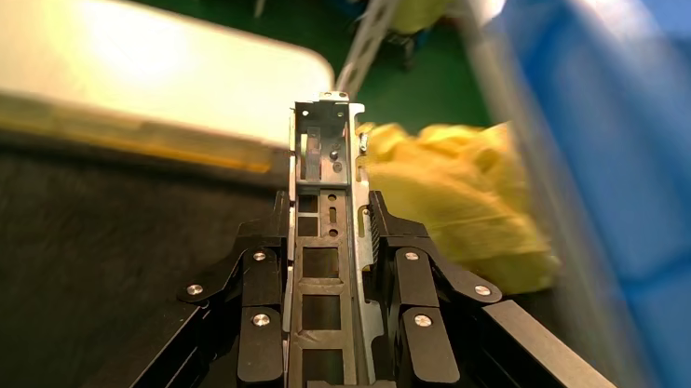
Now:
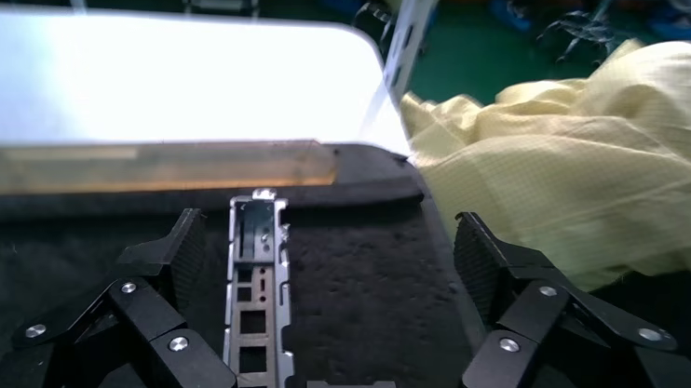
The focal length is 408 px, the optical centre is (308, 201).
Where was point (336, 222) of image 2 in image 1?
[257, 194]
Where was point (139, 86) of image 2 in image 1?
[146, 76]
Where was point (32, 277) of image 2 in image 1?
[66, 190]
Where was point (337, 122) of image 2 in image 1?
[280, 129]
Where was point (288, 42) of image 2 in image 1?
[261, 61]
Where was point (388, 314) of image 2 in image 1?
hidden
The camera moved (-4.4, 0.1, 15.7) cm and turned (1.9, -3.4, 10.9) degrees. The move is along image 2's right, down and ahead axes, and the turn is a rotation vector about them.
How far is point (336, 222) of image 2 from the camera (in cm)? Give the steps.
In image 1: (257, 194)
Lens distortion: small
Without the rotation = (257, 194) rotated by (-1.9, 3.4, -10.9) degrees = (282, 215)
Disparity in x = 282 − 336 = -54 px
Pixels from centre = 282 − 308 = -26 px
Depth = (focal length × move right − pixels from centre × move ahead) ÷ disparity = (408 × (-4.4) − (-26) × 15.7) ÷ (-54) = (-1795.2 − (-408.2)) ÷ (-54) = -1387 ÷ (-54) = 25.7 cm
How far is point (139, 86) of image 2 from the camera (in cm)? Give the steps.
In image 1: (146, 76)
Lens distortion: small
Without the rotation = (146, 76) rotated by (-1.9, 3.4, -10.9) degrees = (156, 123)
Disparity in y = 123 − 86 = 37 px
Pixels from centre = 123 − 201 = -78 px
Depth = (focal length × move down − pixels from centre × move ahead) ÷ disparity = (408 × 0.1 − (-78) × 15.7) ÷ 37 = (40.8 − (-1224.6)) ÷ 37 = 1265.4 ÷ 37 = 34.2 cm
